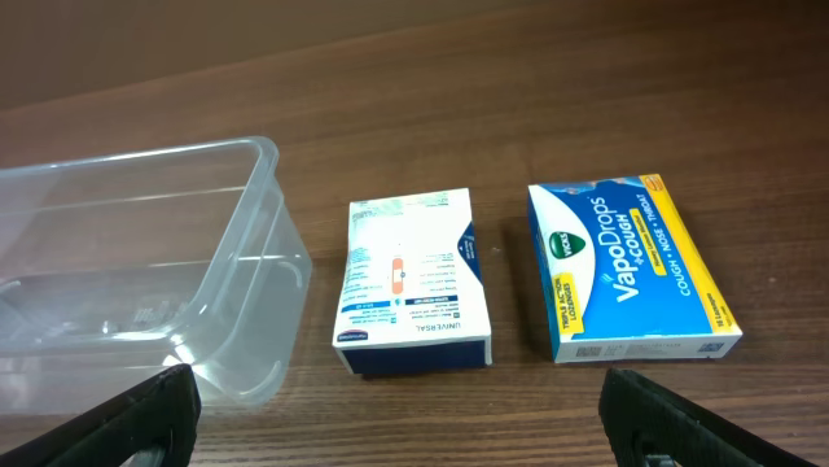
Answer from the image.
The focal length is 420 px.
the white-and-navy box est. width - 8 centimetres
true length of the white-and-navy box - 11 centimetres
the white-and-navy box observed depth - 23 centimetres
